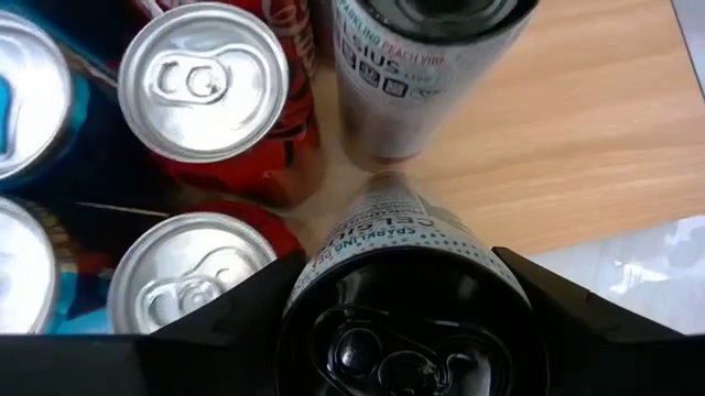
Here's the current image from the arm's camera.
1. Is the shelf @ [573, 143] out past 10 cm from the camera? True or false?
true
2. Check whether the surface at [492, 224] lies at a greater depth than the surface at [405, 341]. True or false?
true
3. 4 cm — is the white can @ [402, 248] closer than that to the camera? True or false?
false
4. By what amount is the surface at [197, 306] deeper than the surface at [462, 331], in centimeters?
4.0
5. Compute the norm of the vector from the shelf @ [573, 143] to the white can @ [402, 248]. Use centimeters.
22.7
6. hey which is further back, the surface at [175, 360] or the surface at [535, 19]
surface at [535, 19]
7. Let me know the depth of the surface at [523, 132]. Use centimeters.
23.9
